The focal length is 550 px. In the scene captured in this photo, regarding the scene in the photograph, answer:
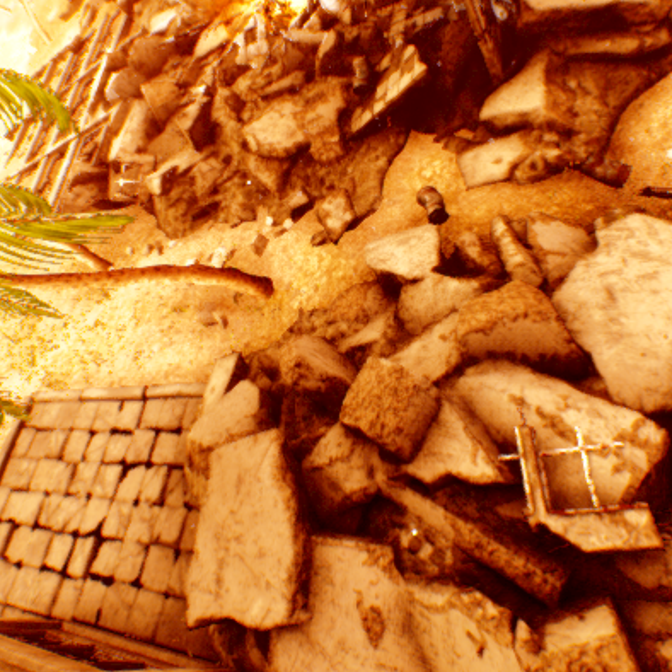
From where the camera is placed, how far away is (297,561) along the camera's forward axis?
879cm

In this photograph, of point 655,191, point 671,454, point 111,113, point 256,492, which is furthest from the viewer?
point 111,113

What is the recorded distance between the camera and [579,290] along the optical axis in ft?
31.5

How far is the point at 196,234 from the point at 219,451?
880cm

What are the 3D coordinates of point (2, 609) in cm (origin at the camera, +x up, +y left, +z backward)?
(-645, 805, -1434)

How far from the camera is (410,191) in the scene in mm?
13417

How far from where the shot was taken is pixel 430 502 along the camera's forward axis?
847 cm

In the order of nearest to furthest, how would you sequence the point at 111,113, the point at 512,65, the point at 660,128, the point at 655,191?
the point at 655,191, the point at 660,128, the point at 512,65, the point at 111,113

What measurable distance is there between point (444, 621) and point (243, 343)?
8365mm

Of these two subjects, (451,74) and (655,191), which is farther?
(451,74)

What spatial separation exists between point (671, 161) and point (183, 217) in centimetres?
1335

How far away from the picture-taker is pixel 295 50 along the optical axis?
15.9 meters

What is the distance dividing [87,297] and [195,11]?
44.0ft

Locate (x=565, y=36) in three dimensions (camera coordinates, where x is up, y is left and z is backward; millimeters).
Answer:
(6940, -5314, -11725)

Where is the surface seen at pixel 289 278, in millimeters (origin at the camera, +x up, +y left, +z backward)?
(1573, 1235, -14268)

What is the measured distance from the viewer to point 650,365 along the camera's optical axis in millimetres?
8500

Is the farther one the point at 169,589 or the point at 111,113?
the point at 111,113

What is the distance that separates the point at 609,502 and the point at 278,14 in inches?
774

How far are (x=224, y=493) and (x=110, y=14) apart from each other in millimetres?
32898

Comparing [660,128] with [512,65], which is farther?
[512,65]

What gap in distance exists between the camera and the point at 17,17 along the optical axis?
158 ft

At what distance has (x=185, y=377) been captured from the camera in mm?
14886

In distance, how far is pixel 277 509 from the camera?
907 cm
